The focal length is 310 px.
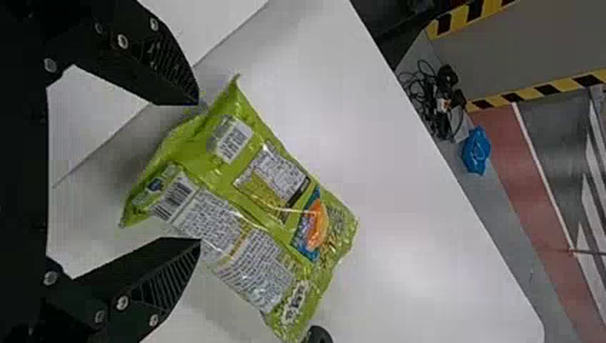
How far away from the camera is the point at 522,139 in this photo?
316.0 centimetres

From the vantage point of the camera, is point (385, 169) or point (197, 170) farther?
point (385, 169)

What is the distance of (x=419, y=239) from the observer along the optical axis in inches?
21.45

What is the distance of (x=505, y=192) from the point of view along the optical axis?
105.42 inches

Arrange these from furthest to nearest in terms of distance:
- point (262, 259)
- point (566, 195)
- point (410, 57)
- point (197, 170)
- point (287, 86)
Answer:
1. point (566, 195)
2. point (410, 57)
3. point (287, 86)
4. point (262, 259)
5. point (197, 170)

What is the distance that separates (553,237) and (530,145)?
3.816ft

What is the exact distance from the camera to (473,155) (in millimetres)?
2136

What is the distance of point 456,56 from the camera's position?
79.43 inches

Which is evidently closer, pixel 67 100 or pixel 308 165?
pixel 67 100

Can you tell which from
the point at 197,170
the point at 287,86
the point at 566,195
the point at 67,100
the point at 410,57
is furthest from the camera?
the point at 566,195

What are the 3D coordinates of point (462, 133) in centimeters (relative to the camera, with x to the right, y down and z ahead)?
(106.3, -25.2, 212.9)

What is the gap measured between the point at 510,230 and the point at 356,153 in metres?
2.871

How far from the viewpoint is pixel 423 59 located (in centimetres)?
197.8

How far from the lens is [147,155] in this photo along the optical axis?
0.284m

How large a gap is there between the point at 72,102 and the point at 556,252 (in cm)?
460.2

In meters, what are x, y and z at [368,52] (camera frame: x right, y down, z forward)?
(0.095, -0.188, 0.492)

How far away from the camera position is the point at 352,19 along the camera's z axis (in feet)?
1.557

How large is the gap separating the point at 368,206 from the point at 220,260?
26.3cm

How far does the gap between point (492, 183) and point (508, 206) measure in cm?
35.6

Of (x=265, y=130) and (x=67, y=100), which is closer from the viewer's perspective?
(x=67, y=100)

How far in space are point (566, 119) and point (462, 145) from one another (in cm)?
323.8

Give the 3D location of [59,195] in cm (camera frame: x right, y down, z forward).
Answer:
(-19.4, 1.9, 24.0)

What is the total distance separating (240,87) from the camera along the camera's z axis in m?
0.349
